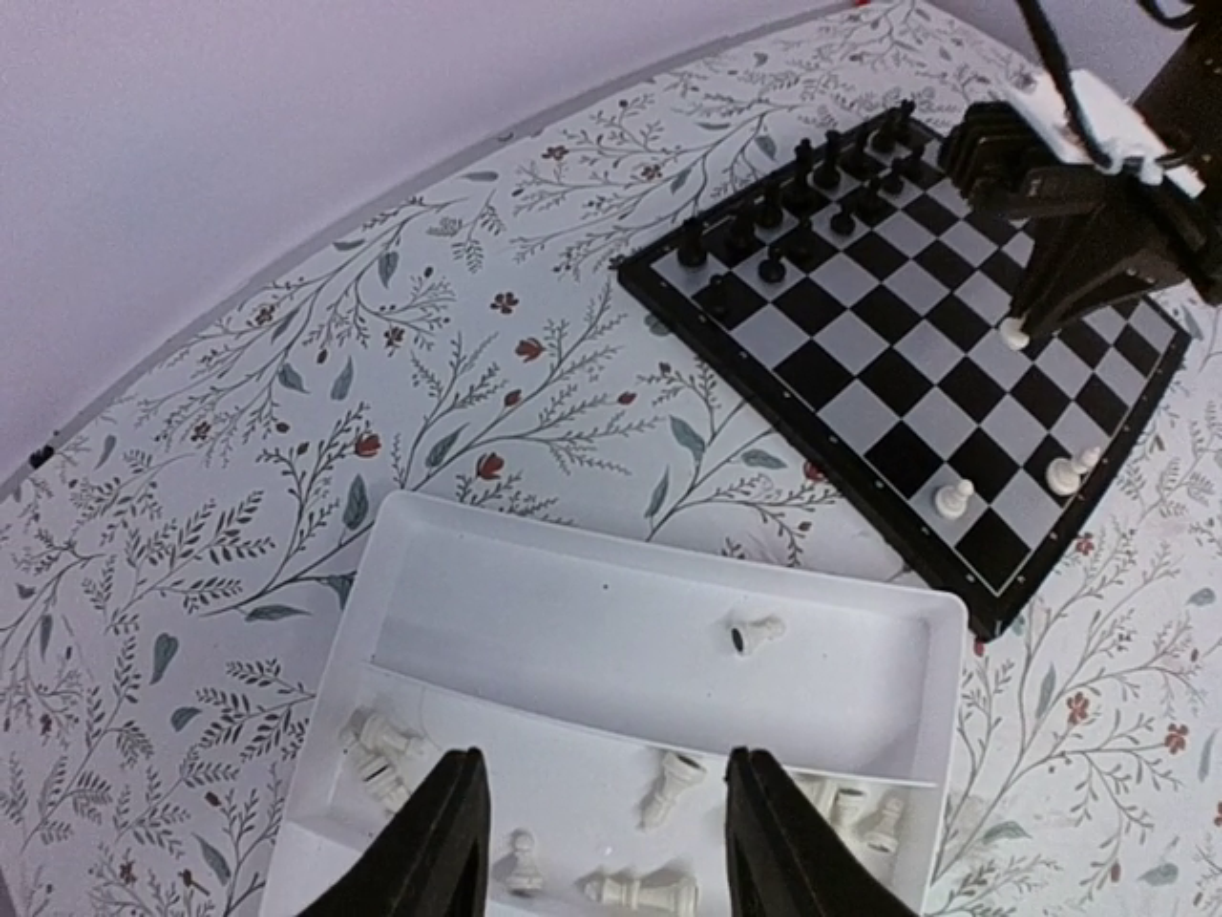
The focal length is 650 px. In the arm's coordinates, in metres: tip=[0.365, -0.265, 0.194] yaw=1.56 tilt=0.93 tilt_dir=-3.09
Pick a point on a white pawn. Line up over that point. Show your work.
White pawn: pixel (680, 772)
Spot straight below the gripper: (640, 770)
Offset right in the image ~ 0.017 m
Offset up in the image ~ -0.001 m
Image right, in the arm's axes = (cos(yaw), sin(yaw)) = (cos(1.56), sin(1.56)) = (0.011, 1.000)
Image up, in the arm's axes = (-sin(yaw), cos(yaw)) = (-1.000, 0.011)
Move = offset right * image right + offset up * image up = 0.017 * (0.011, 1.000) + (-0.001) * (-1.000, 0.011) = (0.001, 0.017) m
Goal = tip + move = (0.365, -0.265) + (0.001, 0.017) = (0.366, -0.248) m
Distance to move = sqrt(0.001**2 + 0.017**2) = 0.017 m
Lined up to begin with (within 0.02 m)? 0.017 < 0.02, so yes
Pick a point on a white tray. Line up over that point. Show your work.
White tray: pixel (562, 650)
Spot straight below the gripper: (640, 770)
Offset right in the image ~ -0.035 m
Offset up in the image ~ 0.055 m
Image right, in the arm's axes = (cos(yaw), sin(yaw)) = (cos(1.56), sin(1.56)) = (0.011, 1.000)
Image up, in the arm's axes = (-sin(yaw), cos(yaw)) = (-1.000, 0.011)
Move = offset right * image right + offset up * image up = -0.035 * (0.011, 1.000) + 0.055 * (-1.000, 0.011) = (-0.055, -0.034) m
Goal = tip + move = (0.365, -0.265) + (-0.055, -0.034) = (0.310, -0.299) m
Distance to move = sqrt((-0.055)**2 + (-0.034)**2) = 0.065 m
Lined up to begin with (within 0.02 m)? 0.065 >= 0.02, so no
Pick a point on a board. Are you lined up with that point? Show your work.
Board: pixel (871, 354)
Spot straight below the gripper: (640, 770)
Offset right in the image ~ 0.127 m
Offset up in the image ~ 0.198 m
Image right, in the arm's axes = (cos(yaw), sin(yaw)) = (cos(1.56), sin(1.56)) = (0.011, 1.000)
Image up, in the arm's axes = (-sin(yaw), cos(yaw)) = (-1.000, 0.011)
Move = offset right * image right + offset up * image up = 0.127 * (0.011, 1.000) + 0.198 * (-1.000, 0.011) = (-0.197, 0.129) m
Goal = tip + move = (0.365, -0.265) + (-0.197, 0.129) = (0.168, -0.136) m
Distance to move = sqrt((-0.197)**2 + 0.129**2) = 0.235 m
Lined up (within 0.02 m)? 0.235 >= 0.02, so no
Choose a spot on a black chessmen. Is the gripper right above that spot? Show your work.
Black chessmen: pixel (694, 256)
Spot straight below the gripper: (640, 770)
Offset right in the image ~ 0.036 m
Offset up in the image ~ 0.266 m
Image right, in the arm's axes = (cos(yaw), sin(yaw)) = (cos(1.56), sin(1.56)) = (0.011, 1.000)
Image up, in the arm's axes = (-sin(yaw), cos(yaw)) = (-1.000, 0.011)
Move = offset right * image right + offset up * image up = 0.036 * (0.011, 1.000) + 0.266 * (-1.000, 0.011) = (-0.266, 0.039) m
Goal = tip + move = (0.365, -0.265) + (-0.266, 0.039) = (0.099, -0.226) m
Distance to move = sqrt((-0.266)**2 + 0.039**2) = 0.269 m
Lined up (within 0.02 m)? 0.269 >= 0.02, so no
